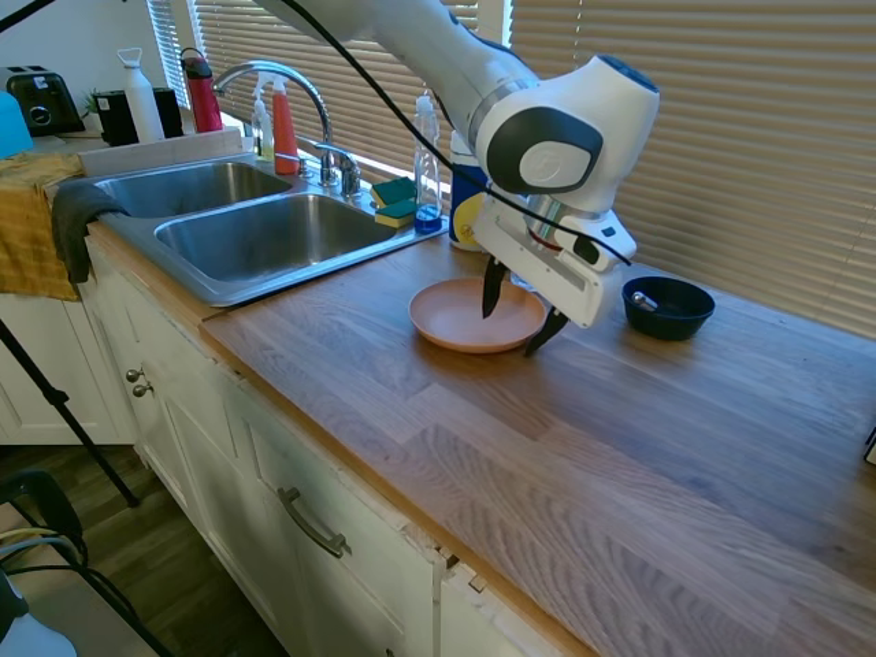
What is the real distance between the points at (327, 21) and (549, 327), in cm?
41.3
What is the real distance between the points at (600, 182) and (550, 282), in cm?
13.0
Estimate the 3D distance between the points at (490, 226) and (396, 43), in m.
0.244
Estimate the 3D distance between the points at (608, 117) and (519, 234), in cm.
18.1
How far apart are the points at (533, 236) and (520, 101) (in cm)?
17.1
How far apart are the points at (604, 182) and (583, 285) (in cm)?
11.3
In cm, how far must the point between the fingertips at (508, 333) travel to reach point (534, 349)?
5.3
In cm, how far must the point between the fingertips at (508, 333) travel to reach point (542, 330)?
6.9
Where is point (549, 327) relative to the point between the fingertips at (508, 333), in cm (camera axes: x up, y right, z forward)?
0.7, 4.0, -6.9
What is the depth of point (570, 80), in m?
0.471
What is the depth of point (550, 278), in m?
0.614
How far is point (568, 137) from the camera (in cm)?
45.8
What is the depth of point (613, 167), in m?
0.513
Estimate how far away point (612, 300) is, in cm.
58.1
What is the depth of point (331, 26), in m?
0.354
